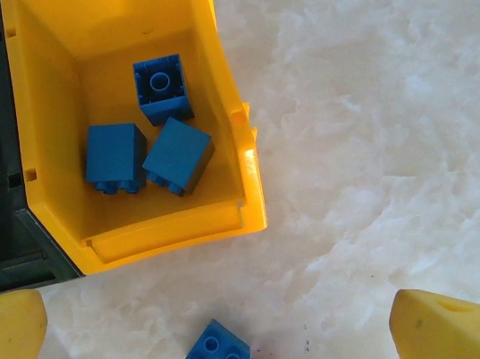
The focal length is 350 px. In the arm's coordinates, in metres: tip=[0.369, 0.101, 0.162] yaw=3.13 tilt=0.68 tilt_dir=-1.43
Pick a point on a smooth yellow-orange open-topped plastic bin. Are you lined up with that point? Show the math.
Smooth yellow-orange open-topped plastic bin: at (82, 21)
Spot straight below the gripper: (244, 274)
Gap right in the image ~ -0.105 m
Gap up in the image ~ 0.171 m
Image right, in the arm's axes = (cos(yaw), sin(yaw)) = (cos(3.13), sin(3.13)) = (-1.000, 0.012)
Image up, in the arm's axes = (-sin(yaw), cos(yaw)) = (-0.012, -1.000)
Move = gap right * image right + gap up * image up = -0.105 * (-1.000, 0.012) + 0.171 * (-0.012, -1.000) = (0.103, -0.172) m
New position = tip + move = (0.369, 0.101) + (0.103, -0.172) = (0.472, -0.071) m
Length of the move = sqrt(0.103**2 + (-0.172)**2) = 0.200 m
Lined up (within 0.02 m)? 0.200 >= 0.02, so no
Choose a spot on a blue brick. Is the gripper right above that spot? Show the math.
Blue brick: at (179, 155)
Spot straight below the gripper: (244, 274)
Gap right in the image ~ -0.038 m
Gap up in the image ~ 0.076 m
Image right, in the arm's axes = (cos(yaw), sin(yaw)) = (cos(3.13), sin(3.13)) = (-1.000, 0.012)
Image up, in the arm's axes = (-sin(yaw), cos(yaw)) = (-0.012, -1.000)
Move = gap right * image right + gap up * image up = -0.038 * (-1.000, 0.012) + 0.076 * (-0.012, -1.000) = (0.037, -0.076) m
New position = tip + move = (0.369, 0.101) + (0.037, -0.076) = (0.406, 0.025) m
Length of the move = sqrt(0.037**2 + (-0.076)**2) = 0.085 m
Lined up (within 0.02 m)? 0.085 >= 0.02, so no
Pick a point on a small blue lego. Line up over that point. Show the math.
Small blue lego: at (159, 78)
Spot straight below the gripper: (244, 274)
Gap right in the image ~ -0.050 m
Gap up in the image ~ 0.126 m
Image right, in the arm's axes = (cos(yaw), sin(yaw)) = (cos(3.13), sin(3.13)) = (-1.000, 0.012)
Image up, in the arm's axes = (-sin(yaw), cos(yaw)) = (-0.012, -1.000)
Move = gap right * image right + gap up * image up = -0.050 * (-1.000, 0.012) + 0.126 * (-0.012, -1.000) = (0.048, -0.127) m
New position = tip + move = (0.369, 0.101) + (0.048, -0.127) = (0.417, -0.026) m
Length of the move = sqrt(0.048**2 + (-0.127)**2) = 0.136 m
Already lined up (within 0.02 m)? 0.136 >= 0.02, so no
